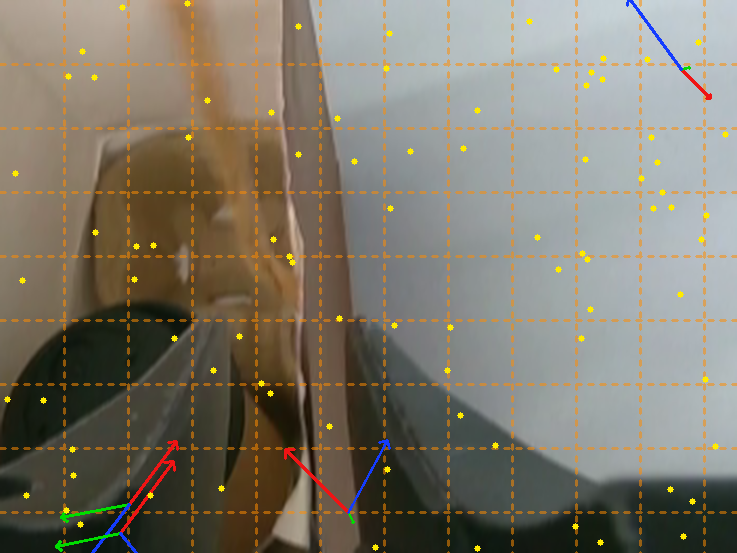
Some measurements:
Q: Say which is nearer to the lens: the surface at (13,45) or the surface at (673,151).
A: The surface at (13,45)
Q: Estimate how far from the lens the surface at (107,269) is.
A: 369 mm
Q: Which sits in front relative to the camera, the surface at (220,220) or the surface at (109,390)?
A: The surface at (109,390)
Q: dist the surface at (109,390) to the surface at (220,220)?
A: 155 mm
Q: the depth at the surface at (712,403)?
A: 386 mm
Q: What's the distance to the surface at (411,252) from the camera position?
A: 410 mm
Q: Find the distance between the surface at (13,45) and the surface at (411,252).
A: 207 mm
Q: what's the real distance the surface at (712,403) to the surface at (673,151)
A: 126 mm
